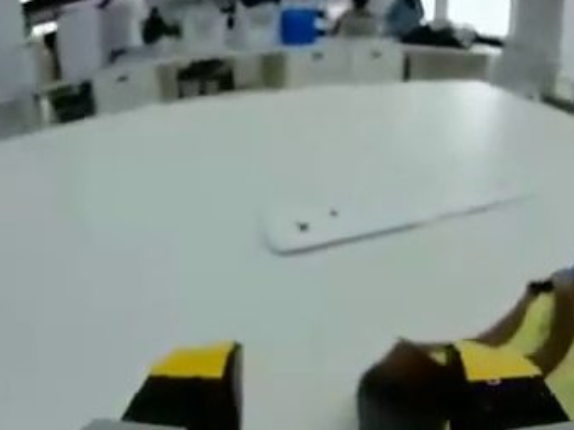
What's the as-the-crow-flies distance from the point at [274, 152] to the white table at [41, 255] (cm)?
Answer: about 31.0 centimeters
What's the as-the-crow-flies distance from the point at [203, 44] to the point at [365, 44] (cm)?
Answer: about 100.1 centimeters
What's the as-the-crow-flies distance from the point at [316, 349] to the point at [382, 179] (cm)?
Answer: about 23.3 centimeters
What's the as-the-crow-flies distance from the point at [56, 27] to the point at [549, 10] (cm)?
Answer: about 454.3 centimeters
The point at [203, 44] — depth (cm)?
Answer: about 188.8 centimeters
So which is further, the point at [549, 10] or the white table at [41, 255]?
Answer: the point at [549, 10]
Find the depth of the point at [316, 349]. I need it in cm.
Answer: about 19.6 centimeters
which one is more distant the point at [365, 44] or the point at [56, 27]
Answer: the point at [365, 44]
